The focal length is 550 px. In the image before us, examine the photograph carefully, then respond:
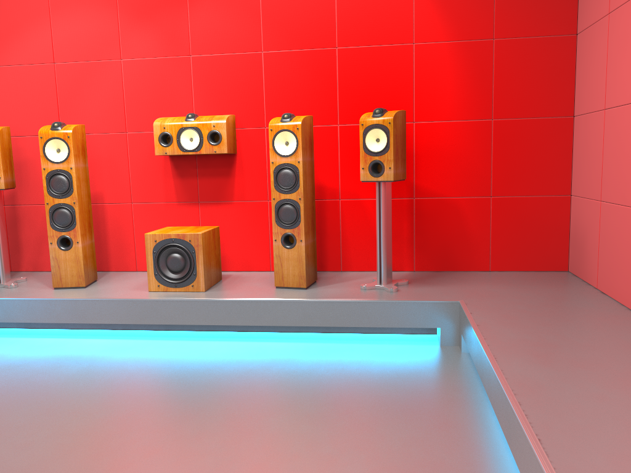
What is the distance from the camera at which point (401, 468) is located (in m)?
1.80

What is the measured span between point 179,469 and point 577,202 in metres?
2.81

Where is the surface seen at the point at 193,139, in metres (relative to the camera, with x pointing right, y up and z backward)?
(-0.80, 0.64, -3.59)

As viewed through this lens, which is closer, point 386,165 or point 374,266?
point 386,165

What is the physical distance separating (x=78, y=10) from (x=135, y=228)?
1.55 metres

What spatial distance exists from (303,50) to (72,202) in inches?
69.9

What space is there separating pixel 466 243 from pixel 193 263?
5.85 ft

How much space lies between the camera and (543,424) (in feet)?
5.13

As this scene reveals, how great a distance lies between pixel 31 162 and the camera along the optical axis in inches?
157

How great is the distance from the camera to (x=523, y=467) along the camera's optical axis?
5.09 ft

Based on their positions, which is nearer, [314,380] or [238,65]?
[314,380]

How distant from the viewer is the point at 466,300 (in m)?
2.95

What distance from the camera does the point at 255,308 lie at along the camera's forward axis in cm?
308

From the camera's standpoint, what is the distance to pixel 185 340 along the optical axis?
10.5ft

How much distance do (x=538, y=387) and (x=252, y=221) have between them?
7.92 feet

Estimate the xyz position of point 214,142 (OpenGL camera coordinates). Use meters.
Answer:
(-0.66, 0.61, -3.56)

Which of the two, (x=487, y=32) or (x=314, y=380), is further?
(x=487, y=32)

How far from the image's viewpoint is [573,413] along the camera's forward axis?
1.63 m

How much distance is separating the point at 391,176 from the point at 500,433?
1535mm

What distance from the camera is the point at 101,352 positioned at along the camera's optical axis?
3017mm

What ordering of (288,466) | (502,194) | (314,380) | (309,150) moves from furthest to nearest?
(502,194) → (309,150) → (314,380) → (288,466)

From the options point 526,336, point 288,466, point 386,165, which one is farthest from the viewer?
point 386,165

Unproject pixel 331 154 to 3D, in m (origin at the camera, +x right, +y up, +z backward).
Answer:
(0.11, 0.56, -3.69)
